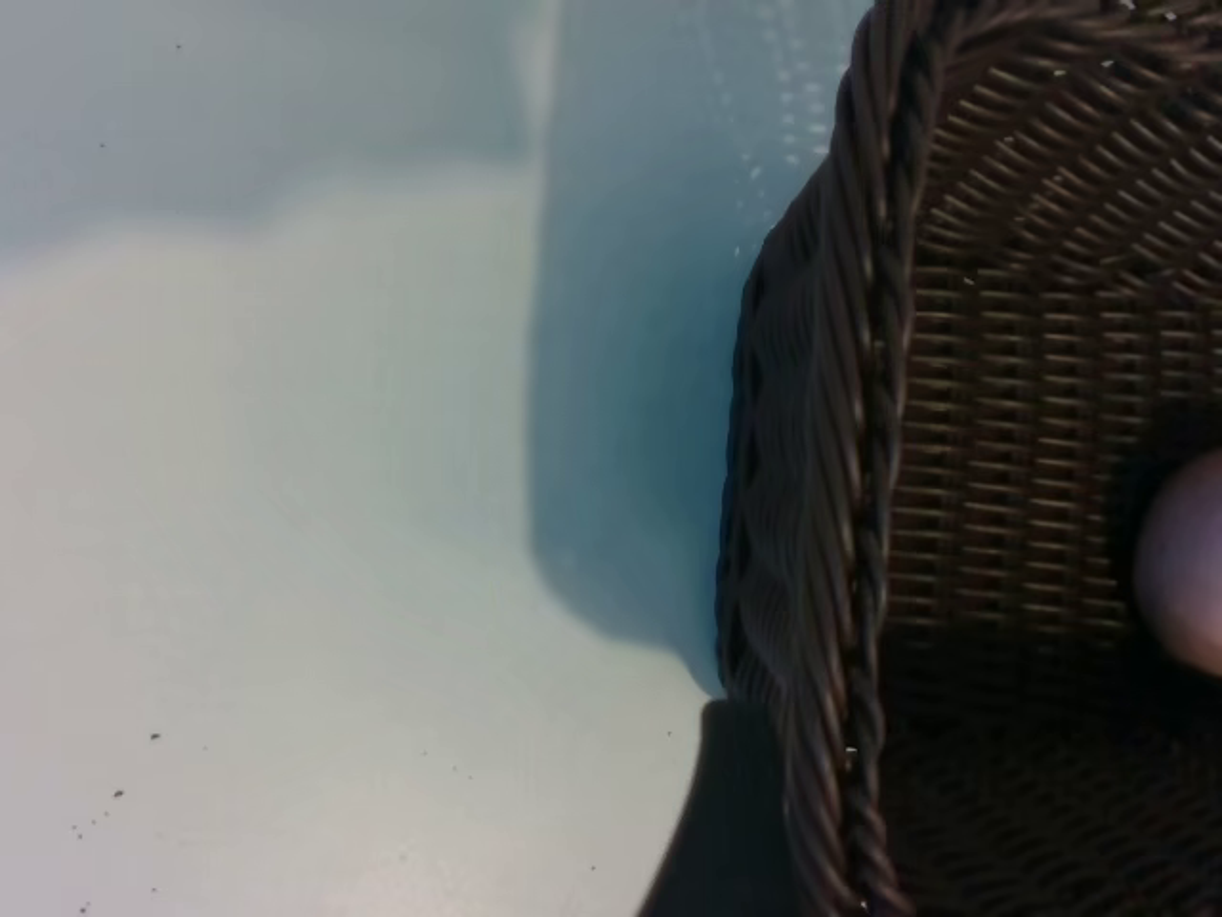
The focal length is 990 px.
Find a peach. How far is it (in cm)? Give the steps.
Pixel: (1188, 564)
Edge pixels: (1177, 472), (1177, 658)
Apparent size = 658 − 472 = 186 px
Actual size ≈ 5.6 cm
Distance = focal length × actual size / apparent size = 990 × 5.6 / 186 = 29.8 cm
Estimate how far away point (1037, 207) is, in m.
0.278
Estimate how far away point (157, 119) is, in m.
0.231
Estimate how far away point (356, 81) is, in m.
0.248
